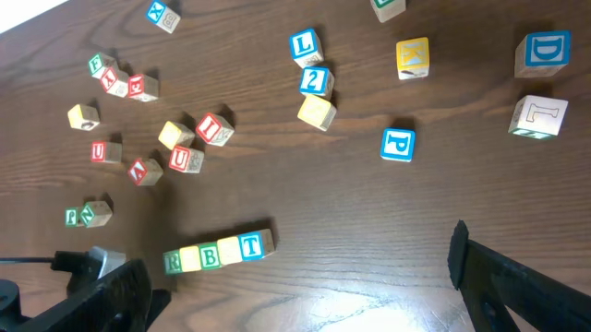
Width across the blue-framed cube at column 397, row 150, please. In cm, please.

3 centimetres

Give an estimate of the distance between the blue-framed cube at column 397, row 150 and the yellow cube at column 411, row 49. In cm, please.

10 centimetres

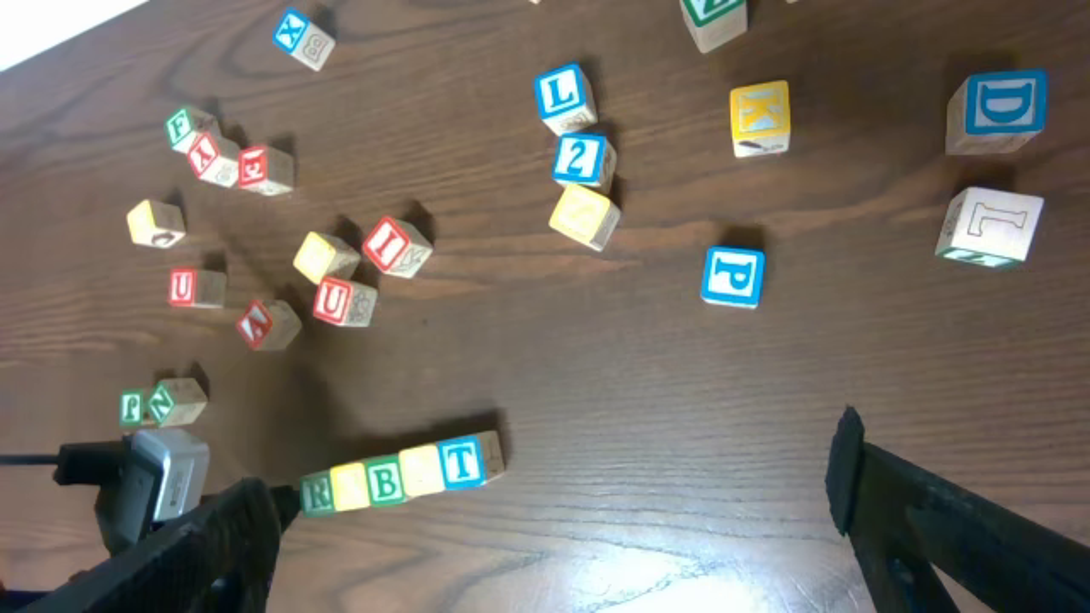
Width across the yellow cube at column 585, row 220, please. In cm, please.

4 centimetres

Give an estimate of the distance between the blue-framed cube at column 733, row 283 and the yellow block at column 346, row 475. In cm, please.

28 centimetres

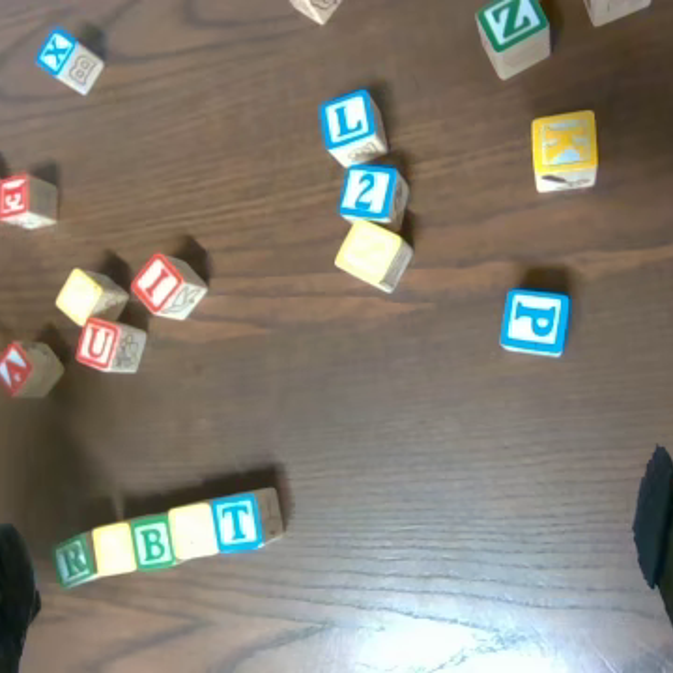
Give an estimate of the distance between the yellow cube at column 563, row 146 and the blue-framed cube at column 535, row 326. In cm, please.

9 centimetres

